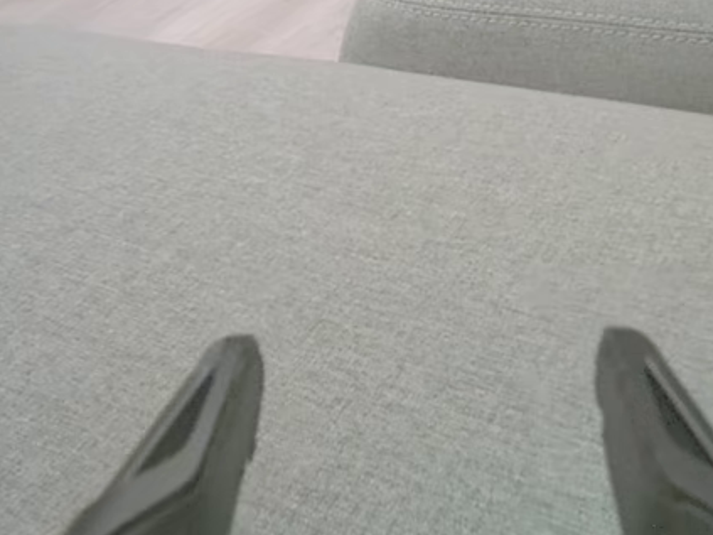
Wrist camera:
Between the spot at pixel (231, 44) and the spot at pixel (585, 461), the greater distance from the camera belongs to the spot at pixel (231, 44).
Between the spot at pixel (260, 36) and the spot at pixel (612, 272), the greater distance from the camera belongs to the spot at pixel (260, 36).
Between the spot at pixel (545, 532) and the spot at pixel (292, 198), the greater distance from the camera belongs to the spot at pixel (292, 198).
The distance from the camera to the spot at pixel (336, 176) is 11.6in.
